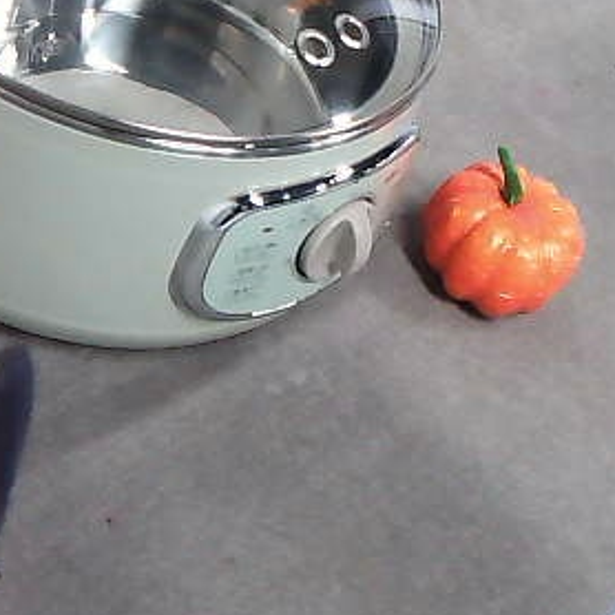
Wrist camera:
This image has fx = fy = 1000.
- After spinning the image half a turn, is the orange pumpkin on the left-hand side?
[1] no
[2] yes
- [2]
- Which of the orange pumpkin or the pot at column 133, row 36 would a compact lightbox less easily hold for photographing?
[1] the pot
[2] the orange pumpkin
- [1]
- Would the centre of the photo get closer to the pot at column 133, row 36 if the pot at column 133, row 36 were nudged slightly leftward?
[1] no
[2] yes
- [1]
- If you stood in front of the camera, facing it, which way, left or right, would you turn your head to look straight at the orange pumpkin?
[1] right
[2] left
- [2]
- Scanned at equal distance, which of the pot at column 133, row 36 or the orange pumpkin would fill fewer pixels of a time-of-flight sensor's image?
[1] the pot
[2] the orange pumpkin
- [2]
